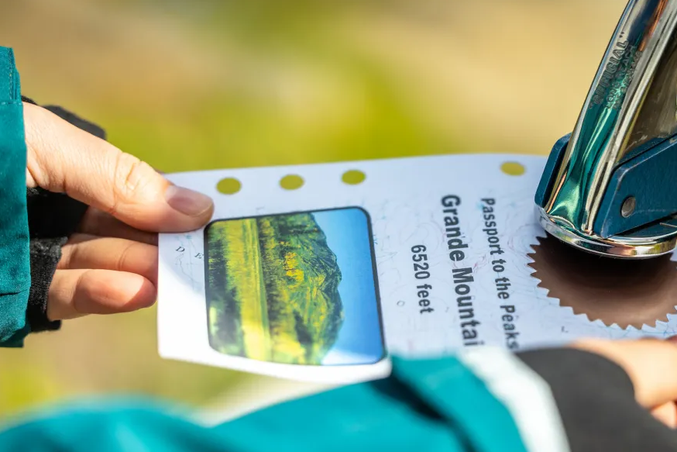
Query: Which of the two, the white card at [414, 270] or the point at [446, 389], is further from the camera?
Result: white card at [414, 270]
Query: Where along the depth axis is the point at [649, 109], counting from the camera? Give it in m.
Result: 0.366
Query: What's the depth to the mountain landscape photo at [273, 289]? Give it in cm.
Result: 39.6
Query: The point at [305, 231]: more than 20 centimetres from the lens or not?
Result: yes
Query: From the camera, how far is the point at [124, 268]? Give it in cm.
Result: 41.5
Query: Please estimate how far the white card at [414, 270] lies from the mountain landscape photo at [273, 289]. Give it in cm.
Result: 4.3
